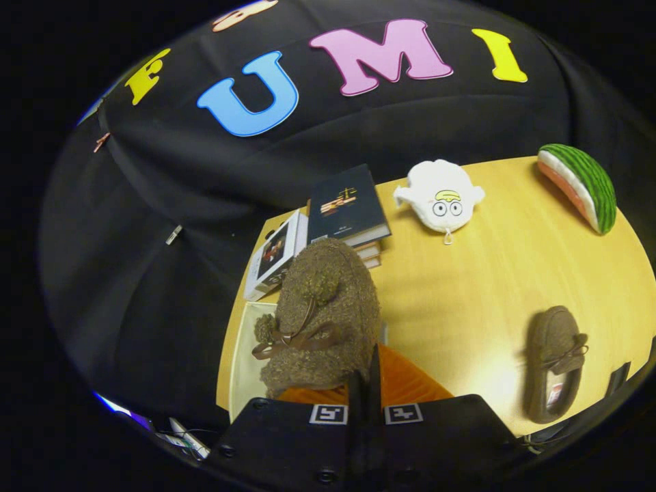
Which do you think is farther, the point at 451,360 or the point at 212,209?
the point at 212,209

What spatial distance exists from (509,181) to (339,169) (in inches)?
21.39

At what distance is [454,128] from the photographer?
21.69 inches

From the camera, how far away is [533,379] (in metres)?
0.16

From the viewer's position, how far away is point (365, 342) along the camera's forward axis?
0.12m

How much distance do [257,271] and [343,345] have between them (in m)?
0.50

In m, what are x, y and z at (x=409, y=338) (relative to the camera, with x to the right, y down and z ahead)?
(0.138, 0.188, 0.345)

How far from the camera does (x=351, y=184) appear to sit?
0.54m

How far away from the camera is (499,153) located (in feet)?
1.88

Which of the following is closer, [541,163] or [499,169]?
[541,163]

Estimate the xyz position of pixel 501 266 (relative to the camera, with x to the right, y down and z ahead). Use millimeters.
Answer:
(323, 41, 327)

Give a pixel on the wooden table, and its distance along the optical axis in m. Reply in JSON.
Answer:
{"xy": [484, 273], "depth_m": 0.340}

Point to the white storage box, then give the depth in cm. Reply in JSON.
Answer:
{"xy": [245, 355], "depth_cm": 29.8}

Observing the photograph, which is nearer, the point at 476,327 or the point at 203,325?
the point at 476,327

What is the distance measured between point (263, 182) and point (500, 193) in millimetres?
767

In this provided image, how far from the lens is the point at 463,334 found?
293 millimetres

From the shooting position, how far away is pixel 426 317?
353 mm

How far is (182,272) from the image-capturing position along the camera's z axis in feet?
2.75

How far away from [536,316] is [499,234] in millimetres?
217

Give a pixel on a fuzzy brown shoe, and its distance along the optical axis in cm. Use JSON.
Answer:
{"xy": [323, 307], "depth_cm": 13.4}
